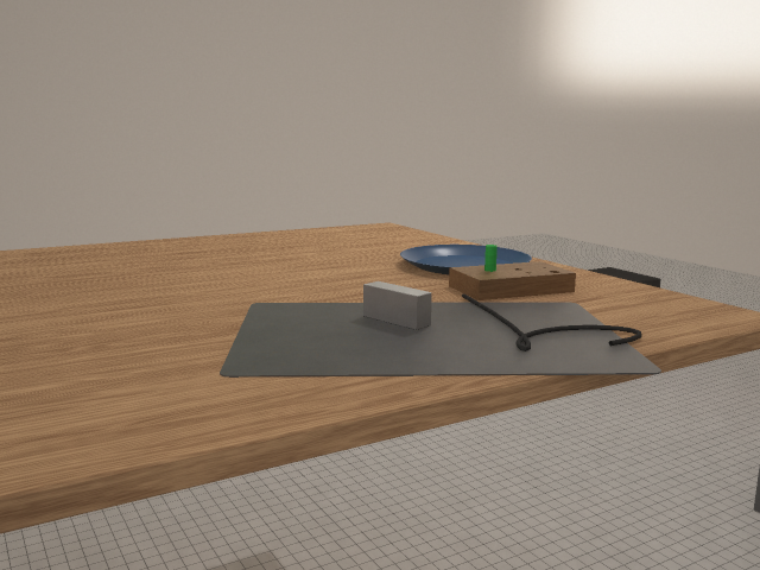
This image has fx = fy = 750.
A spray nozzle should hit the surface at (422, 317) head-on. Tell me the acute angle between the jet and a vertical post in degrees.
About 90°.
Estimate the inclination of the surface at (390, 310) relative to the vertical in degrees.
About 0°.
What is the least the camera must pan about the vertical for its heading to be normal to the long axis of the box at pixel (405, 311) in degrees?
About 43°.
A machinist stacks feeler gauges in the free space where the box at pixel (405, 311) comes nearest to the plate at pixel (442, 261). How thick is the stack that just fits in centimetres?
About 25.3 cm.
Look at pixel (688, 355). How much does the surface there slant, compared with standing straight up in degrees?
About 0°.
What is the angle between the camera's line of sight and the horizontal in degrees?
About 13°.
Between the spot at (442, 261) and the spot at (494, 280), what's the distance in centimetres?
About 27.6 cm.
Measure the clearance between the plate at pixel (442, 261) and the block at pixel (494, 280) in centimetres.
About 2.3 cm.
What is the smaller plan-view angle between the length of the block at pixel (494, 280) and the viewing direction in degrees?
About 68°.
